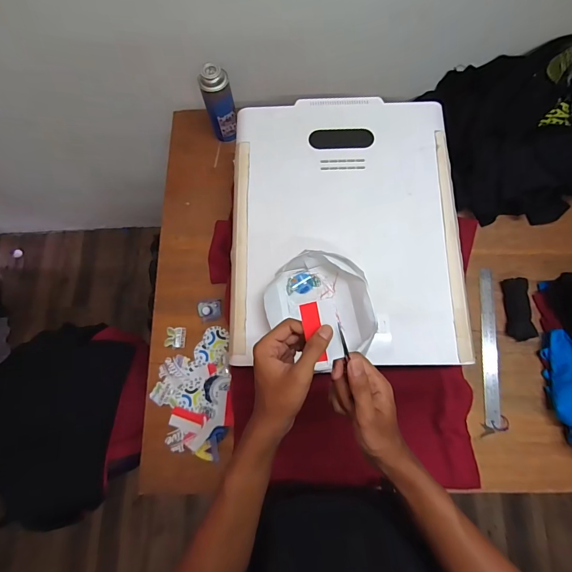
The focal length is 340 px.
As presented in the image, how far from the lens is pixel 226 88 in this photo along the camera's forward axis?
0.749 m

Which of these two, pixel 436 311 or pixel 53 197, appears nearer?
pixel 436 311

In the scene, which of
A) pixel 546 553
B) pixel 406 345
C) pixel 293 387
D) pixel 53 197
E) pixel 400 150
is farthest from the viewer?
pixel 53 197

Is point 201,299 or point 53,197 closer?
point 201,299

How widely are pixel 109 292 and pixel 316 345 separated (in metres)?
1.495

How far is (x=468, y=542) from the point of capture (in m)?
0.351

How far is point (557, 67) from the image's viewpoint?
0.713 m

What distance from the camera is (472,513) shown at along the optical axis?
4.359ft

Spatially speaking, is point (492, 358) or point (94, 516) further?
point (94, 516)

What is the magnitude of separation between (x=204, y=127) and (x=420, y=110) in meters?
0.519

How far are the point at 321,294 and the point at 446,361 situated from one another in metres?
0.227

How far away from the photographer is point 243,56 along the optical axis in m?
0.766

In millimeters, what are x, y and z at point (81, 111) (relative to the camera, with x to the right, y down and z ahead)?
(-811, -694, 1365)

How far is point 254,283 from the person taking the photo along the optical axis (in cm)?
59.4

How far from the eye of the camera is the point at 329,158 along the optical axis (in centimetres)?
64.7

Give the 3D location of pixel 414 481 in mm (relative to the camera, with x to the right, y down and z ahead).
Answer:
(139, 212, 373)

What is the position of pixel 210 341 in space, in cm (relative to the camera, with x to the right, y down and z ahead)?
(-15.9, 11.8, 72.7)

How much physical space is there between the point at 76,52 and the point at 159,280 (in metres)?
1.051

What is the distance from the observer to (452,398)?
63.3 cm

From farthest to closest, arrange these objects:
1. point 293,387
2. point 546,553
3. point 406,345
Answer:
point 546,553, point 406,345, point 293,387

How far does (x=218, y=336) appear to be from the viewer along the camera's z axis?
0.733 meters

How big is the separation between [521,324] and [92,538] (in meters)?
1.638

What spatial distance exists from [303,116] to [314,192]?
160 millimetres
